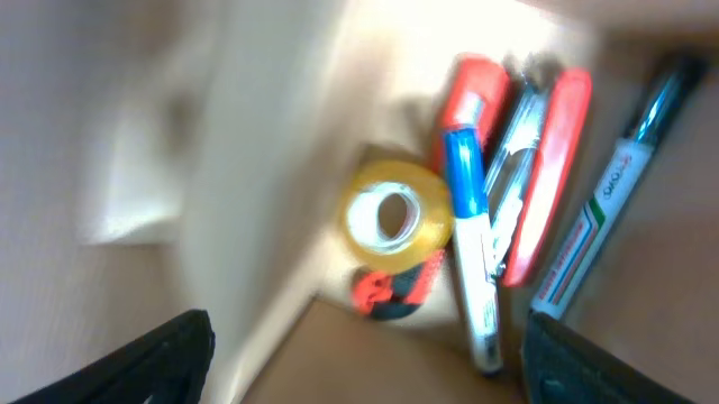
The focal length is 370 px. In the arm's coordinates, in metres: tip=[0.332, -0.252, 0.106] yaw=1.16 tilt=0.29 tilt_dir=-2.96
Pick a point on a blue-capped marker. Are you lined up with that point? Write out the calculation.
Blue-capped marker: pixel (473, 237)
Going straight down, the gripper lands at: (391, 228)
Error right in the image ≈ 0.040 m
Error up in the image ≈ -0.002 m
Image right, in the arm's axes = (cos(yaw), sin(yaw)) = (cos(1.16), sin(1.16)) = (0.399, 0.917)
Image up, in the arm's axes = (-sin(yaw), cos(yaw)) = (-0.917, 0.399)
Move = error right * image right + error up * image up = 0.040 * (0.399, 0.917) + (-0.002) * (-0.917, 0.399) = (0.018, 0.036) m
Goal = tip + move = (0.332, -0.252) + (0.018, 0.036) = (0.350, -0.216) m
Distance to move = sqrt(0.018^2 + 0.036^2) = 0.040 m
Lined up (within 0.02 m)? 0.040 >= 0.02, so no
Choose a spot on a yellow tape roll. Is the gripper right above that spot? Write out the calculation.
Yellow tape roll: pixel (388, 178)
Going straight down, the gripper lands at: (391, 228)
Error right in the image ≈ -0.002 m
Error up in the image ≈ 0.027 m
Image right, in the arm's axes = (cos(yaw), sin(yaw)) = (cos(1.16), sin(1.16)) = (0.399, 0.917)
Image up, in the arm's axes = (-sin(yaw), cos(yaw)) = (-0.917, 0.399)
Move = error right * image right + error up * image up = -0.002 * (0.399, 0.917) + 0.027 * (-0.917, 0.399) = (-0.026, 0.009) m
Goal = tip + move = (0.332, -0.252) + (-0.026, 0.009) = (0.306, -0.243) m
Distance to move = sqrt((-0.026)^2 + 0.009^2) = 0.028 m
Lined up (within 0.02 m)? 0.028 >= 0.02, so no
